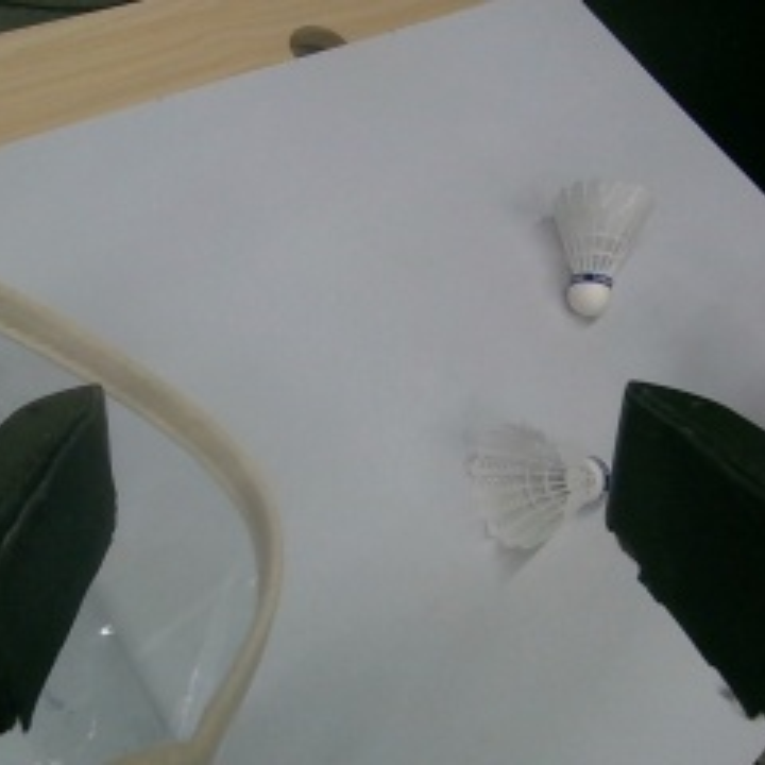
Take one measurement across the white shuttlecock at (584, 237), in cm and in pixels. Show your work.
Physical size: about 4.8 cm
Edge pixels: (556, 224), (625, 257)
Size in the image = sqrt((625 - 556)^2 + (257 - 224)^2) = 76 px
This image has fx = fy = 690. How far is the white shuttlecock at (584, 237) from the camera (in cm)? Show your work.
Depth = focal length * physical size / size in the image = 690 * 4.8 / 76 = 43.6 cm
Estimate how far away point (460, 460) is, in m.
0.385
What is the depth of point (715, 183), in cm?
53.8
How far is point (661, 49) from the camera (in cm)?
62.0
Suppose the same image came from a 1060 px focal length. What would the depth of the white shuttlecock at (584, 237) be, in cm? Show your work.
Depth = focal length * physical size / size in the image = 1060 * 4.8 / 76 = 66.9 cm
